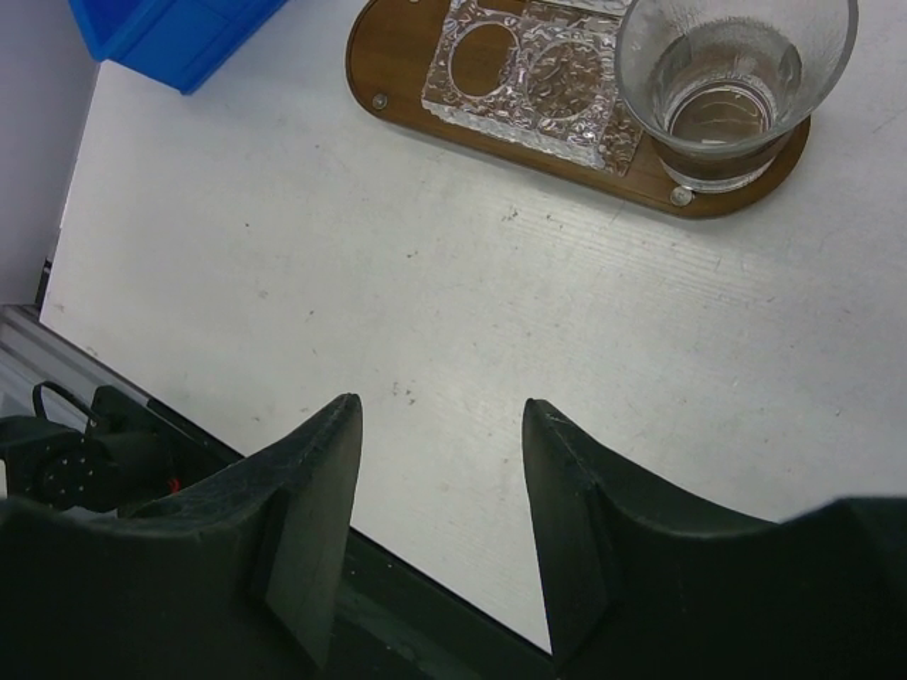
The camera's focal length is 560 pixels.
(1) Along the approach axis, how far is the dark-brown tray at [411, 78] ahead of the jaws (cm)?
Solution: 31 cm
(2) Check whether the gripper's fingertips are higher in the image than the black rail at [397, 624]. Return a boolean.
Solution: true
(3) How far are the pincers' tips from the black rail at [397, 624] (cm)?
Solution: 34 cm
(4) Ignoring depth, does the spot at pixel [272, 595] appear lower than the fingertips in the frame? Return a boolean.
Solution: true
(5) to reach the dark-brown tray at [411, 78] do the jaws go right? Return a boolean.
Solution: false
